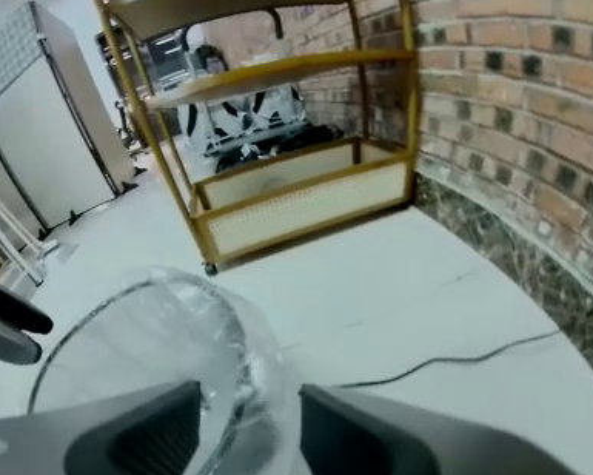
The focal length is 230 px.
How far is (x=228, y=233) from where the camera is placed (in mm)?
568

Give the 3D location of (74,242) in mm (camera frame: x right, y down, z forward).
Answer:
(-1382, -19, 1073)

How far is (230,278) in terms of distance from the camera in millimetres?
598

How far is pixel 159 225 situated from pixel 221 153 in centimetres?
52.5

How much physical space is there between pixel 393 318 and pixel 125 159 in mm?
2563

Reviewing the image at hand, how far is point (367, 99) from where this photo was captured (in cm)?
77.2

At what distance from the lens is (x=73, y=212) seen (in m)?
1.476

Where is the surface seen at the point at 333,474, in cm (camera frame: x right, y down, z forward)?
(1.7, 7.9, 5.7)

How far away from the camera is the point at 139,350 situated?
0.671 feet

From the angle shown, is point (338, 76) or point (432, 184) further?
point (338, 76)

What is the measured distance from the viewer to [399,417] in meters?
0.054

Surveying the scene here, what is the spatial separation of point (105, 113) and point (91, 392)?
256.0cm

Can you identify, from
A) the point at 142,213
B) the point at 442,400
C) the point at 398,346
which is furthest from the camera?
the point at 142,213

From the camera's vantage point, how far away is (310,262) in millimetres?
609

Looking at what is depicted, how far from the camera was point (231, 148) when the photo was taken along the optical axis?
1218 millimetres

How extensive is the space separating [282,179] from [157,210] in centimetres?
74.6

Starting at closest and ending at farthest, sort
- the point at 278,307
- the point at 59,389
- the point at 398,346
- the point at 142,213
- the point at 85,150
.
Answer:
the point at 59,389 < the point at 398,346 < the point at 278,307 < the point at 142,213 < the point at 85,150

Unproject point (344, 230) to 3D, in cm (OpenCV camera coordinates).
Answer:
(14.2, -2.2, 70.8)

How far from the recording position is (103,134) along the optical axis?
5.044 ft

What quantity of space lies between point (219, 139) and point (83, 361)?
4.163 ft

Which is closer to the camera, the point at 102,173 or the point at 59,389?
the point at 59,389

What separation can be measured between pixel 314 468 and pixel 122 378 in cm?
24.1
